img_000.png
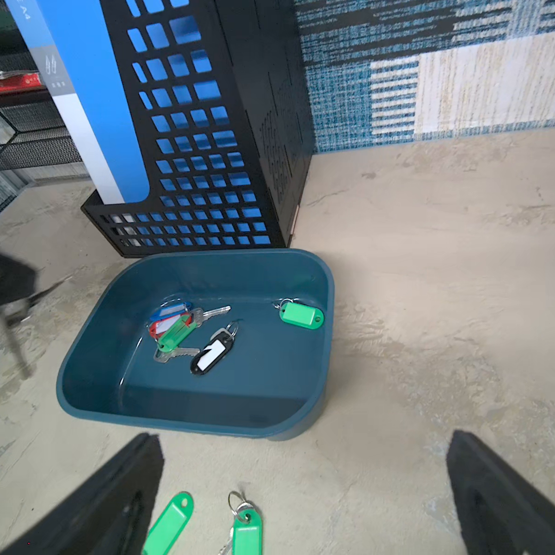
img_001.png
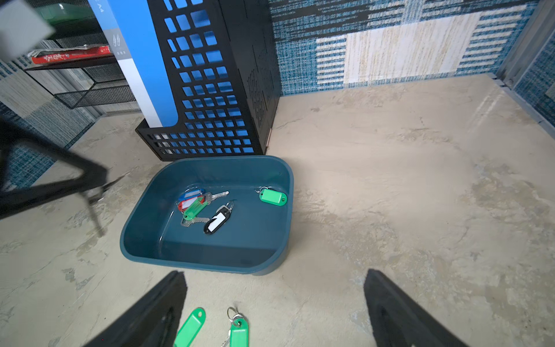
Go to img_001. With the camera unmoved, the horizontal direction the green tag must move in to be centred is right.
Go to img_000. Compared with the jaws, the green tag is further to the left in the image.
